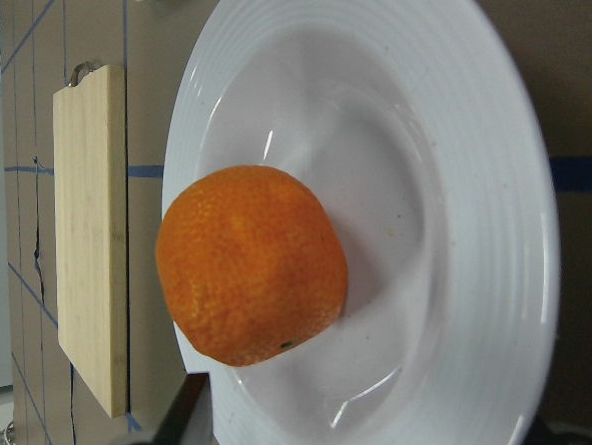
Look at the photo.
Does the gap between the lens and the spot at pixel column 260, row 126 exceed 10 cm? Write 1 for yes and 0 for no.
Answer:
1
When you look at this photo, can you tell me which of the two, the spot at pixel column 329, row 380 or the spot at pixel column 120, row 201, is positioned farther away from the camera that took it?
Answer:
Comparing the spot at pixel column 329, row 380 with the spot at pixel column 120, row 201, the object at greater depth is the spot at pixel column 120, row 201.
Distance from the spot at pixel column 343, row 440 to the spot at pixel column 260, row 126? [centimeters] A rough figure will do.
Answer:
Between the spot at pixel column 260, row 126 and the spot at pixel column 343, row 440, the distance is 14 cm.
Which is nearer to us in this shot, the spot at pixel column 488, row 132 or the spot at pixel column 343, row 440?
Answer:
In the depth comparison of the spot at pixel column 488, row 132 and the spot at pixel column 343, row 440, the closer one is the spot at pixel column 488, row 132.
What distance is there between the spot at pixel column 586, row 60 and the spot at pixel column 443, row 339? [centimeters] A rough figure will do.
Answer:
The real-world distance between the spot at pixel column 586, row 60 and the spot at pixel column 443, row 339 is approximately 8 cm.
Looking at this photo, what's the depth of the spot at pixel column 443, row 339? [centimeters] A rough figure will do.
Answer:
From where the picture was taken, the spot at pixel column 443, row 339 is about 13 cm away.
What depth would a depth sensor at the camera report for the spot at pixel column 586, row 60? [centimeters] A rough figure will do.
Answer:
Relative to the camera, the spot at pixel column 586, row 60 sits at a depth of 12 cm.
